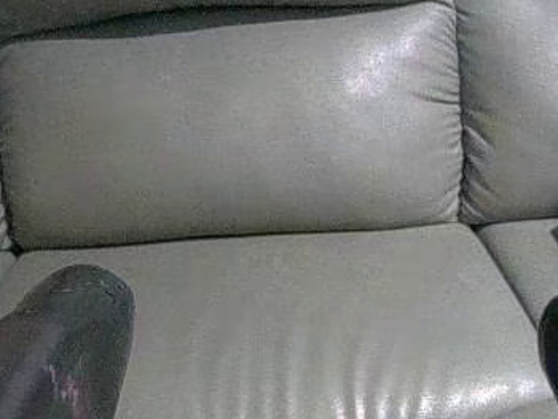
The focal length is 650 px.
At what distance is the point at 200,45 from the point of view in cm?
76.6

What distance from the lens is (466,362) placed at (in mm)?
549

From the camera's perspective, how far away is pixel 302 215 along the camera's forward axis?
763mm

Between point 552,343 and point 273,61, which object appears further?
point 273,61

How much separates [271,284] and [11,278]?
0.302 metres

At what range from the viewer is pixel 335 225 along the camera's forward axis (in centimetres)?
77.1

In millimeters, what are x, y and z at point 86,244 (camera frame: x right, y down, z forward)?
(-231, 43, 789)

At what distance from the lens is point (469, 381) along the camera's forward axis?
53.1 centimetres

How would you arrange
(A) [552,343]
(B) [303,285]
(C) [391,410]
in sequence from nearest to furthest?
(A) [552,343], (C) [391,410], (B) [303,285]

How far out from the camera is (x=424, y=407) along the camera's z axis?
0.514 m

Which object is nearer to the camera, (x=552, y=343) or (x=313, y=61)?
(x=552, y=343)

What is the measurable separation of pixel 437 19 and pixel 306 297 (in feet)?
1.202

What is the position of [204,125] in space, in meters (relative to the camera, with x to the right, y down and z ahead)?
(-0.084, -0.095, 0.754)

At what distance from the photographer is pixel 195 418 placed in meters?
0.522

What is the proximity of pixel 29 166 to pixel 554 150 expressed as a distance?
0.611 metres

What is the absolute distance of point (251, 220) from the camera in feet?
2.516

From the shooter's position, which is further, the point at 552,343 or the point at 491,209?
the point at 491,209

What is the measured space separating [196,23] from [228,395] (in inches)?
17.34

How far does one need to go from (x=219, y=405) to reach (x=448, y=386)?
0.192 meters

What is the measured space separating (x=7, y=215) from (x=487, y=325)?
1.868 ft

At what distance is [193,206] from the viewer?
2.499ft

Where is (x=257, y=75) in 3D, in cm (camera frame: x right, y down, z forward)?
(-2.4, -15.1, 75.7)

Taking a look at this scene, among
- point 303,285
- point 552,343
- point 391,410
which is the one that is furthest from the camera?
point 303,285
